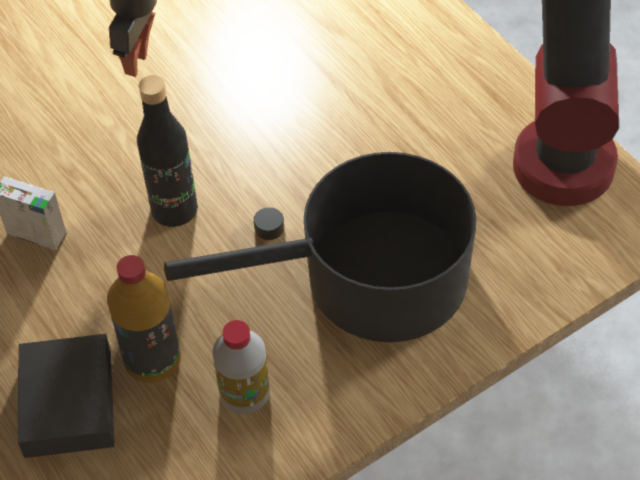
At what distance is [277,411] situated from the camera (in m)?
1.62

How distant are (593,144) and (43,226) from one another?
0.67 meters

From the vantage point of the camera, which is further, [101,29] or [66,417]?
[101,29]

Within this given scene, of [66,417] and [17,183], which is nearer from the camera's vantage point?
[66,417]

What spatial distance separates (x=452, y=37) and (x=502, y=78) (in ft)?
0.33

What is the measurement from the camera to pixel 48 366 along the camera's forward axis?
161.7 centimetres

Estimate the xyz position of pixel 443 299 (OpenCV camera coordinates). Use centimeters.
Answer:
(14.2, 6.9, 162.8)

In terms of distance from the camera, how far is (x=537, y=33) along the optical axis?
322.2cm

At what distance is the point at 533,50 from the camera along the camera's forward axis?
3191mm

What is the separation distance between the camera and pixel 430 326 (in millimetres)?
1660

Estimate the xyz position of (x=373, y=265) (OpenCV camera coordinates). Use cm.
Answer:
(6.6, 3.1, 172.8)

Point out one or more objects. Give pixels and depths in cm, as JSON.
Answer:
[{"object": "box", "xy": [31, 213], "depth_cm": 171.1}, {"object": "bottle", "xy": [165, 158], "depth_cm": 166.9}]

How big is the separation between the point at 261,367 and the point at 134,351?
14.8 cm

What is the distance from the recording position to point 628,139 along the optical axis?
3.03 meters

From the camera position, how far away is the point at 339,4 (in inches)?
78.85

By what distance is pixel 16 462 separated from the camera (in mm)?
1587

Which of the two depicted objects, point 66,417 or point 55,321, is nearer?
point 66,417

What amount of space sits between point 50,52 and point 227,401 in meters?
0.63
